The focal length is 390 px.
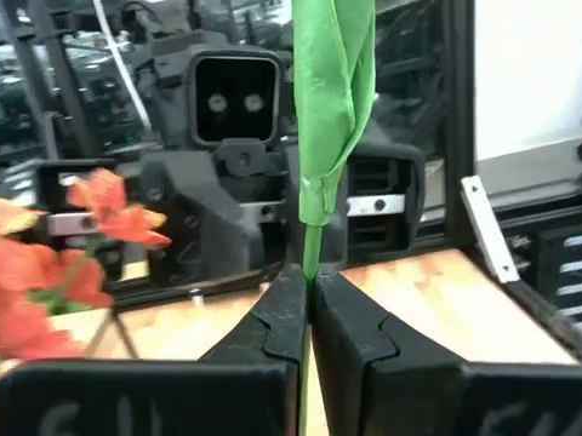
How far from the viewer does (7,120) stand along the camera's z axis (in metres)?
3.033

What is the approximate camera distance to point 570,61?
1.918ft

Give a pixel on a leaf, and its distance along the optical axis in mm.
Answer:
(332, 97), 89 mm

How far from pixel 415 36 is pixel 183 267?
1.587 feet

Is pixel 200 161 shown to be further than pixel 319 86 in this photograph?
Yes

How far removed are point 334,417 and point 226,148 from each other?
0.146 m

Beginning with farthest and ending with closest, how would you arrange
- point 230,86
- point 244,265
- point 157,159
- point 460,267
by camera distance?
point 460,267 → point 230,86 → point 157,159 → point 244,265

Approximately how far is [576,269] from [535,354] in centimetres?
30.7

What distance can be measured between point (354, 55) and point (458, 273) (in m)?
0.540

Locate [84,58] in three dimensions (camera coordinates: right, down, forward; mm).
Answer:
(-500, -386, 912)

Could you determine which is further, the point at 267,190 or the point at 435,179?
the point at 435,179

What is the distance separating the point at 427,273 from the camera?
1.903 feet

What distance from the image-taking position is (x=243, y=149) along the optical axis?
202 mm

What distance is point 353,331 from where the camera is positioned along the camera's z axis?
2.81 inches

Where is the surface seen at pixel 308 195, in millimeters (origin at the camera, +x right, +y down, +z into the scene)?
(4, -5, 97)

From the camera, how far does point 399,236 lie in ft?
0.732

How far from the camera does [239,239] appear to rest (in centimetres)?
14.0

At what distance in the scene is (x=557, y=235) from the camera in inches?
24.41

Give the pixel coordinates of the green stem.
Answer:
(308, 247)
